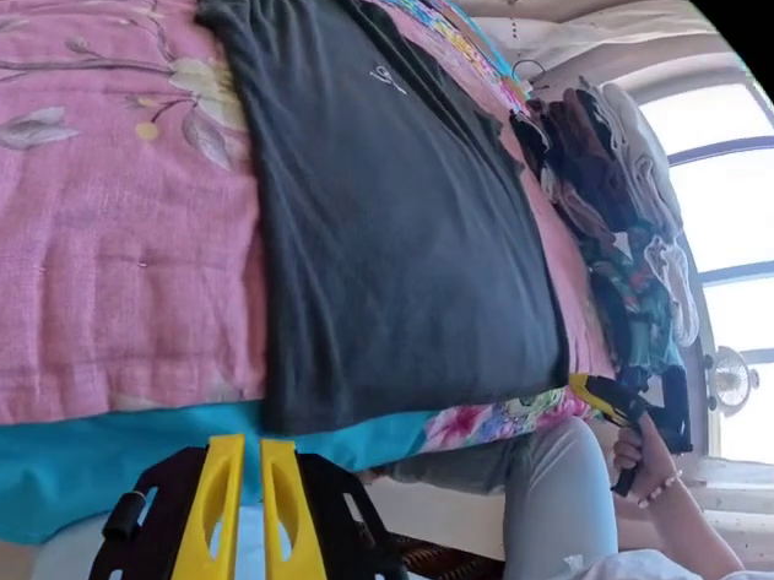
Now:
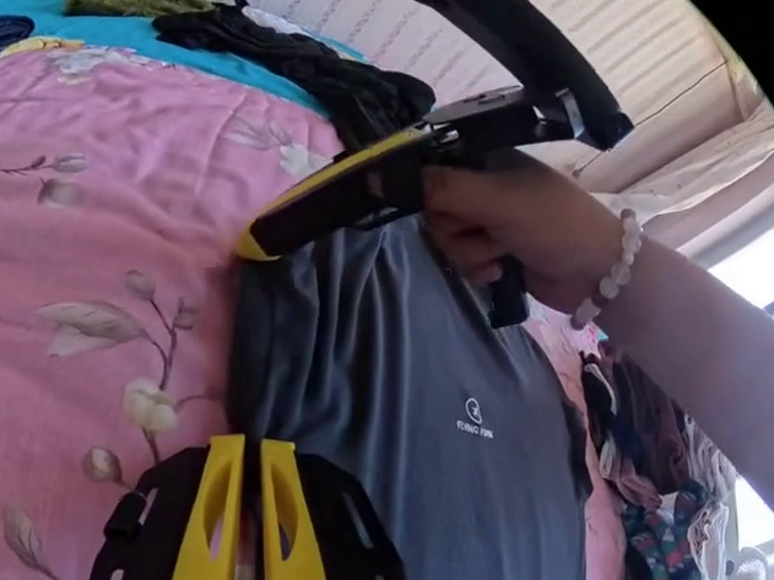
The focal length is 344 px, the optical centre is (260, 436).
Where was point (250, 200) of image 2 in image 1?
out of view
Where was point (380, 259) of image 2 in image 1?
out of view
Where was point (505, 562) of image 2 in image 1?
[440, 152]
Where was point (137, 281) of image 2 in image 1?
out of view
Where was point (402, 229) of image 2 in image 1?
out of view
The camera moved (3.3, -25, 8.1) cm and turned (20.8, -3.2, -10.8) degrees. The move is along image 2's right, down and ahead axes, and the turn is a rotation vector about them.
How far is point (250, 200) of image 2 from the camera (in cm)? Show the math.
Same point in image 1: out of view, so can't triangulate
Depth ≈ 22.9 cm
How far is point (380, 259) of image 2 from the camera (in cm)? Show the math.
Same point in image 1: out of view, so can't triangulate
Depth ≈ 26.7 cm
